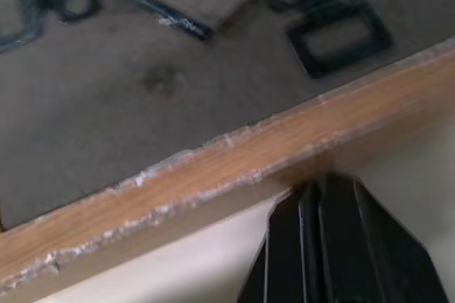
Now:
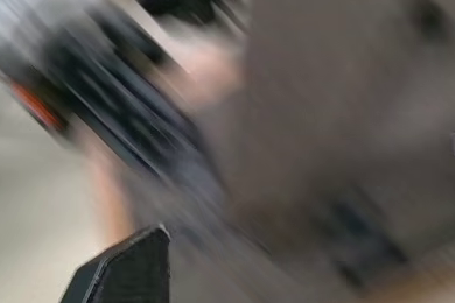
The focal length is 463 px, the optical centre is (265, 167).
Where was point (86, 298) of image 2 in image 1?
on the gripper
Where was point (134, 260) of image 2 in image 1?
on the gripper
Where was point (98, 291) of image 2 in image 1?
on the gripper
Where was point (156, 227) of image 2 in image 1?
on the gripper
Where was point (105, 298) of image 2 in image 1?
on the gripper
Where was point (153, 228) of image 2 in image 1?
on the gripper
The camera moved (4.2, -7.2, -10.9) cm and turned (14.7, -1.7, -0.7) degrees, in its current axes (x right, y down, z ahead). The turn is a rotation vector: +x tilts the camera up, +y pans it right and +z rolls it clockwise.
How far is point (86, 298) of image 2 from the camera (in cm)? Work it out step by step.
Same point in image 1: it moves with the camera, so can't triangulate
Depth by eye ≈ 7.5 cm
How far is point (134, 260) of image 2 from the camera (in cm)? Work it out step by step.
Same point in image 1: it moves with the camera, so can't triangulate
Depth by eye ≈ 9.2 cm
